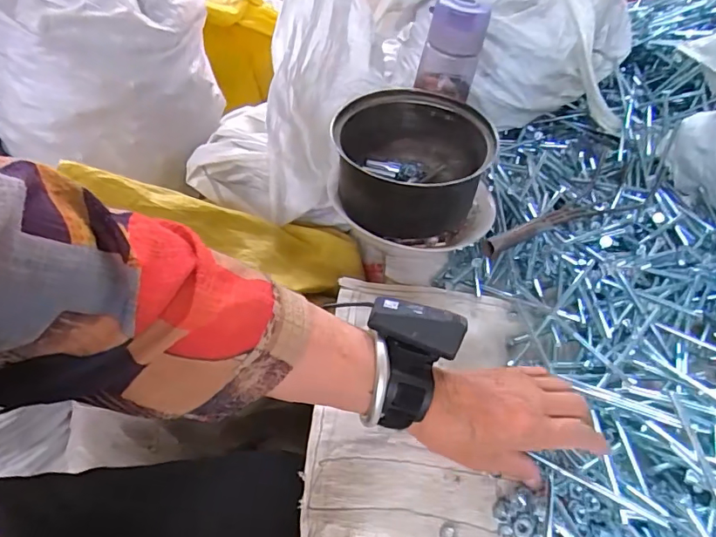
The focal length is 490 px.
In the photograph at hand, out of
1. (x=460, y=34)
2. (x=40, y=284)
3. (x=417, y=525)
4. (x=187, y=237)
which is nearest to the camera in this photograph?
(x=40, y=284)

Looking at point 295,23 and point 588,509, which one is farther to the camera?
point 295,23

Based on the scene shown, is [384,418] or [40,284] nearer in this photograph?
[40,284]

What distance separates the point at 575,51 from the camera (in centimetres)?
73.7

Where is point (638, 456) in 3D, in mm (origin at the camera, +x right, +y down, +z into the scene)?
(247, 165, 434)

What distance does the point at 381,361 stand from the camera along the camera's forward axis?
14.75 inches

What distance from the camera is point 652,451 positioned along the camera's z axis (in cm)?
42.6

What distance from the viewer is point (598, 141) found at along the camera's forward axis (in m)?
0.853

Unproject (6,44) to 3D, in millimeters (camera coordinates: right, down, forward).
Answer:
(-358, -228, 504)

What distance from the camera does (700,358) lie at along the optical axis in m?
0.528

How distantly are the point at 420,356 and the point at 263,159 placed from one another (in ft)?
1.184

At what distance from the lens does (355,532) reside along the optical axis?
1.178 feet

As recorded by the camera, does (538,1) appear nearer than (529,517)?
No

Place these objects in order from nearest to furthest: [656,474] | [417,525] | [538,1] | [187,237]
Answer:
1. [187,237]
2. [417,525]
3. [656,474]
4. [538,1]

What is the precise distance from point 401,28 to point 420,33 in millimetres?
79

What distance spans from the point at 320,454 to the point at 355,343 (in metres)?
0.104

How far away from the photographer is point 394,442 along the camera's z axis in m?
0.405

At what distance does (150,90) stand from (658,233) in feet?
2.126

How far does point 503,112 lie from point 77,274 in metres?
0.652

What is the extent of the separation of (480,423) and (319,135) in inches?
16.71

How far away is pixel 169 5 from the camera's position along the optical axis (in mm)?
580

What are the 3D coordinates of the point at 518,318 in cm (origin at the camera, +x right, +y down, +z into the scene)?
(17.4, 5.5, 53.7)

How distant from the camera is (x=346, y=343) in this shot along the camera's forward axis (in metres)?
0.359
